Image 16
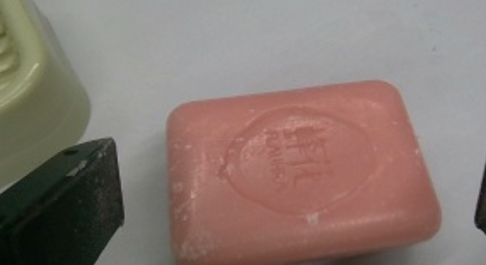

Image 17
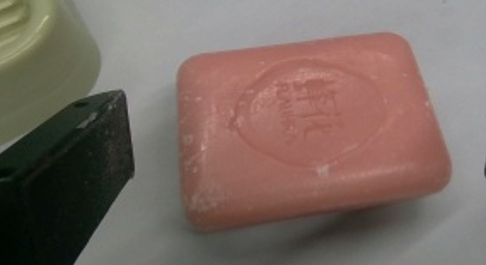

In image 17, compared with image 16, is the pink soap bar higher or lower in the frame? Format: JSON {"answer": "higher"}
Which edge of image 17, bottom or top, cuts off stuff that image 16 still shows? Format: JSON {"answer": "top"}
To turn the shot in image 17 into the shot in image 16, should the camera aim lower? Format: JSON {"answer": "no"}
